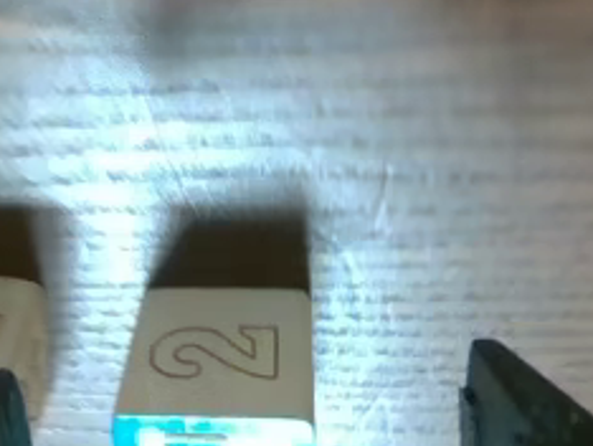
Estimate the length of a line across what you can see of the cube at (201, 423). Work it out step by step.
Actual size ≈ 2.9 cm
Edges: (115, 423), (312, 423)
Size in pixels = 312 − 115 = 197 px
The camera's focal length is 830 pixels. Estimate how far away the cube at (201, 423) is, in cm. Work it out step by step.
Distance = focal length × actual size / size in pixels = 830 × 2.9 / 197 = 12.2 cm
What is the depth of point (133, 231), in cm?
14.2
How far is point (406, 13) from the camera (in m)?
0.122
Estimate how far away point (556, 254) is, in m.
0.138
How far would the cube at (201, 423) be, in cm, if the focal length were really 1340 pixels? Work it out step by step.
Distance = focal length × actual size / size in pixels = 1340 × 2.9 / 197 = 19.7 cm
